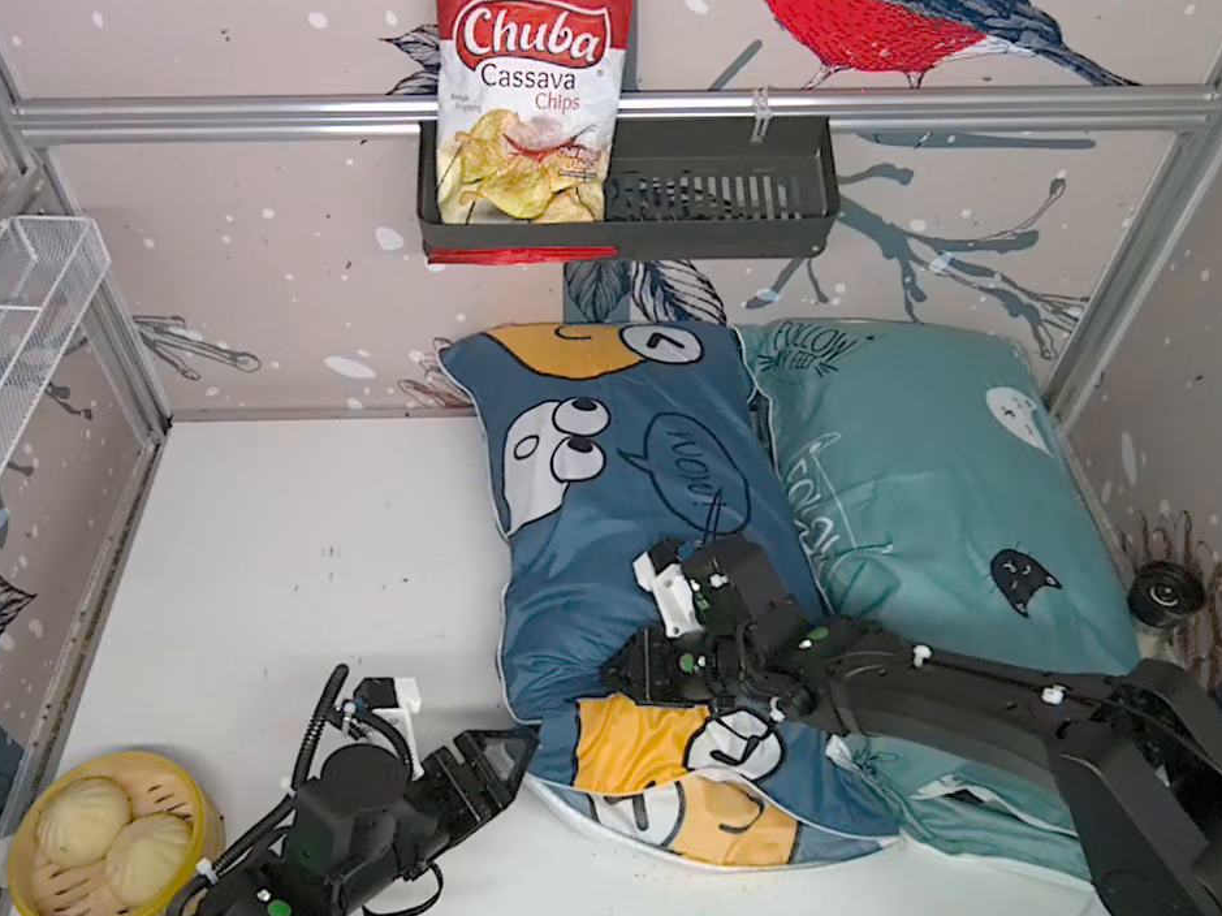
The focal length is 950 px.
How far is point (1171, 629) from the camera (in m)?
0.93
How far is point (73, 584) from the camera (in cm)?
111.8
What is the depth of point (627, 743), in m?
0.85
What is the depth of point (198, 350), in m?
1.20
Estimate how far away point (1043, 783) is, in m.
0.53
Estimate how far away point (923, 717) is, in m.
0.59
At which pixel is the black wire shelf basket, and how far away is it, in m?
(681, 189), 1.084 m
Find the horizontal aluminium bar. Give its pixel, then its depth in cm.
(25, 103), 94.3 cm
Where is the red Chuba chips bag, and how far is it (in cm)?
(535, 44), 84.4 cm
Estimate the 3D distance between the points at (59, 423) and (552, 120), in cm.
65.5
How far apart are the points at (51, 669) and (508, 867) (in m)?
0.57
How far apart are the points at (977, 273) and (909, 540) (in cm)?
42.6
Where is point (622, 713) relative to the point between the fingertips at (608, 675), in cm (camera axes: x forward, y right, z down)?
-3.3, 1.1, 2.8
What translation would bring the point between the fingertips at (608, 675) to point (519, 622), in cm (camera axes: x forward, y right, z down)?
4.0, -8.5, -4.5
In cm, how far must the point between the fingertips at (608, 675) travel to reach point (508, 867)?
19.5
